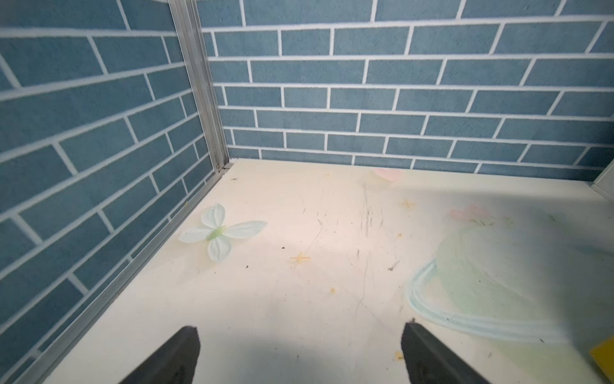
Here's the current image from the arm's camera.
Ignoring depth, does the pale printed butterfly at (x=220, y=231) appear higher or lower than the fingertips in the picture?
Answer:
Higher.
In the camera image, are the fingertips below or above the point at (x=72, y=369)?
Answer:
Above.
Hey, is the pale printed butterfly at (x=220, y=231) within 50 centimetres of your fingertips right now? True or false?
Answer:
True.
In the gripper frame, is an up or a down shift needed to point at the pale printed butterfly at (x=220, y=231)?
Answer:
Down.
